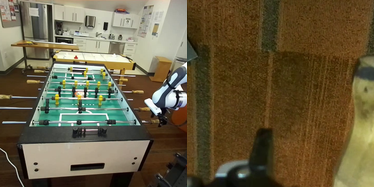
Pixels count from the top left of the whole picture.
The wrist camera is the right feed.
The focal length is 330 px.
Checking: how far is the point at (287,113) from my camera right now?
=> about 101.0 cm
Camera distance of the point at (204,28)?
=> about 92.2 cm
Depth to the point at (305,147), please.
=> about 105.5 cm
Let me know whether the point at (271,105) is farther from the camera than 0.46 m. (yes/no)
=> yes
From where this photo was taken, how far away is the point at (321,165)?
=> about 107.8 cm
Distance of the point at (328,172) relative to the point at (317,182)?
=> about 5.5 cm
